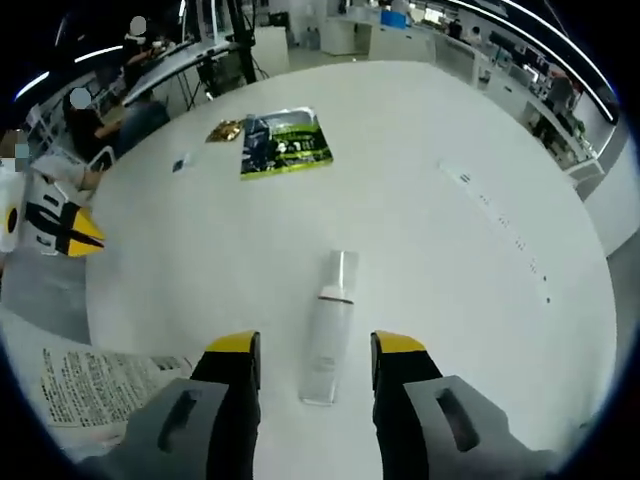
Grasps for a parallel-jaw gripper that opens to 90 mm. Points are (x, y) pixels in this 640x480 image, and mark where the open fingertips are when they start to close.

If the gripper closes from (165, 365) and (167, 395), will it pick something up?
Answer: No

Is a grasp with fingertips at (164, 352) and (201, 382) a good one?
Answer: Yes

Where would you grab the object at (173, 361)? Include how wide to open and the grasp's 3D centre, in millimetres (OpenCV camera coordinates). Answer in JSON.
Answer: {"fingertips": [[182, 347], [185, 381]], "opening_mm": 30, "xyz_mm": [-109, 101, 127]}

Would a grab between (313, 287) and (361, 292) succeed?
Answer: Yes

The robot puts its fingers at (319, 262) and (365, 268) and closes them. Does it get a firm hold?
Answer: No

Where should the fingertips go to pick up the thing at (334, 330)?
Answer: [[302, 318], [361, 327]]

